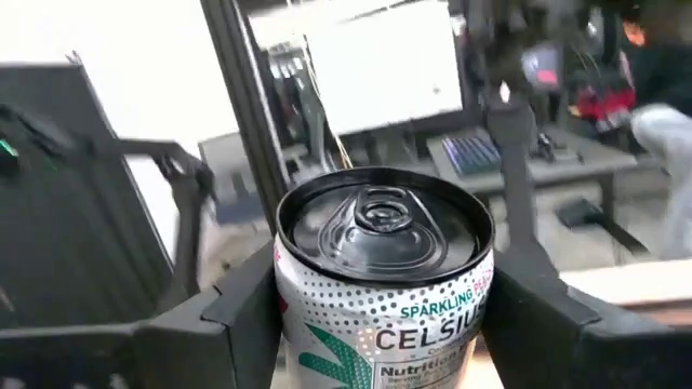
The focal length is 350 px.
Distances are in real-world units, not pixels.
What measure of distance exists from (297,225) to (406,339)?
3.8cm

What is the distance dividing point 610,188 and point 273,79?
288.7 centimetres

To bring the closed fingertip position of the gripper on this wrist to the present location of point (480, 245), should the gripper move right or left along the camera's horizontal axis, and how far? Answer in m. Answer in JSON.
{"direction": "right", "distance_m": 0.021}

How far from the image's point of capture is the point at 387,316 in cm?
7.3

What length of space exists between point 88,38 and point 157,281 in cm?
158.1

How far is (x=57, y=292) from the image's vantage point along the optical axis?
1.70 m

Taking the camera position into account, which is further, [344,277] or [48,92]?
[48,92]

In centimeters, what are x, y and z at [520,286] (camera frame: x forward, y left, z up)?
(7.7, -3.7, -2.1)

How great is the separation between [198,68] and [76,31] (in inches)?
41.56

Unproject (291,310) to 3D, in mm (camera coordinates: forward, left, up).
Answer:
(82, 14, -28)

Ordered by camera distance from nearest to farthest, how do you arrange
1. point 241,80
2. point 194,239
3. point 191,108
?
1. point 241,80
2. point 194,239
3. point 191,108

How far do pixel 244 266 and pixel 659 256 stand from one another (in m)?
2.55

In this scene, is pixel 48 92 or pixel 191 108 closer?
pixel 48 92

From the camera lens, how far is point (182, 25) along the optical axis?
293.6cm

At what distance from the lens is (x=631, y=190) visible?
2.73 meters

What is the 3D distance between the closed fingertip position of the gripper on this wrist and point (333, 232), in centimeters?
2.8

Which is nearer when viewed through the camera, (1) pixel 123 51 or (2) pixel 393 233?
(2) pixel 393 233

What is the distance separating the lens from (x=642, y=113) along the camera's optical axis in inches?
56.60

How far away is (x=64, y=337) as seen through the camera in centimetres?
3.4

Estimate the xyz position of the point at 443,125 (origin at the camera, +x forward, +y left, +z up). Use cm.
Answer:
(306.5, -79.9, 59.8)

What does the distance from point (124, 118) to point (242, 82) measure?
225.9 centimetres

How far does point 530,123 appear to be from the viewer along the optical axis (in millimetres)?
544

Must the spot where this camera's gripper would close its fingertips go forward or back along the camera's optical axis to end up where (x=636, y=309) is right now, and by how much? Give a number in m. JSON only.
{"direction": "forward", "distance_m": 0.461}

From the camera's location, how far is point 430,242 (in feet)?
0.28

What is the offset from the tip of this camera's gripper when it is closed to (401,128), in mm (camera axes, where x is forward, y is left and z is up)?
(3012, -426, 607)

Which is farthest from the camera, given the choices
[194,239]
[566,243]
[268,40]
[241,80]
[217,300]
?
[268,40]

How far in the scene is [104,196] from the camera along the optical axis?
1.99 meters
